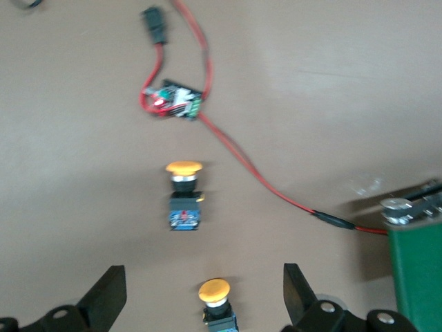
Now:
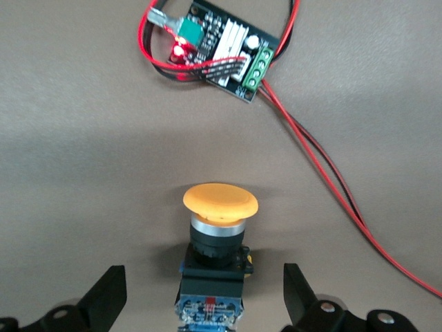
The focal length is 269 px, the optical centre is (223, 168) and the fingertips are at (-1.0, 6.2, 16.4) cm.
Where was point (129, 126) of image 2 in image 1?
[137, 138]
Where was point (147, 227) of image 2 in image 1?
[151, 187]
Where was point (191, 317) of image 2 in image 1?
[176, 222]
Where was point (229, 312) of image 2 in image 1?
[194, 218]
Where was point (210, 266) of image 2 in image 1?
[182, 196]
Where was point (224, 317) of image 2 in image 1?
[191, 221]
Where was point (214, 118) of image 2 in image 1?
[177, 131]
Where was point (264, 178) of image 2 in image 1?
[204, 156]
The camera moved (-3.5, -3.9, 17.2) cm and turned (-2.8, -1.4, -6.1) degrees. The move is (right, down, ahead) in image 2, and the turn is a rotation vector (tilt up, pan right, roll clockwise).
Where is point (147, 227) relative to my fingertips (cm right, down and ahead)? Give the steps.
In image 1: (151, 187)
Lens distortion: small
Corrected for the turn = (151, 187) rotated by (2.8, 1.4, 6.1) degrees = (157, 166)
Disparity in y = 166 - 227 = -61 px
Pixels from centre = 166 - 168 = -2 px
Depth = (focal length * move down - pixels from centre * move ahead) / disparity = (269 * (-3.9) - (-2) * 17.2) / (-61) = (-1049.1 - (-34.4)) / (-61) = -1014.7 / (-61) = 16.6 cm
Right of the camera = (x - centre x) * depth / focal length = (147 - 223) * 16.6 / 269 = -4.7 cm
Down from the camera = (y - centre y) * depth / focal length = (227 - 168) * 16.6 / 269 = 3.6 cm
From the fingertips = (right, down, depth) - fingertips = (-4.7, 3.6, 16.6) - (-1.0, 6.2, 16.4) = (-3.7, -2.6, 0.2) cm
If I closed now, would that point be between the fingertips? no
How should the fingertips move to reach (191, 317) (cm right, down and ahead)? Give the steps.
In image 1: (176, 222)
Lens distortion: small
Corrected for the turn = (176, 222) rotated by (2.8, 1.4, 6.1) degrees = (178, 203)
Disparity in y = 203 - 317 = -114 px
Pixels from centre = 203 - 168 = 35 px
Depth = (focal length * move down - pixels from centre * move ahead) / disparity = (269 * (-3.9) - 35 * 17.2) / (-114) = (-1049.1 - 602) / (-114) = -1651.1 / (-114) = 14.5 cm
Right of the camera = (x - centre x) * depth / focal length = (191 - 223) * 14.5 / 269 = -1.7 cm
Down from the camera = (y - centre y) * depth / focal length = (317 - 168) * 14.5 / 269 = 8.0 cm
From the fingertips = (right, down, depth) - fingertips = (-1.7, 8.0, 14.5) - (-1.0, 6.2, 16.4) = (-0.7, 1.8, -1.9) cm
If I closed now, would that point be between the fingertips? maybe
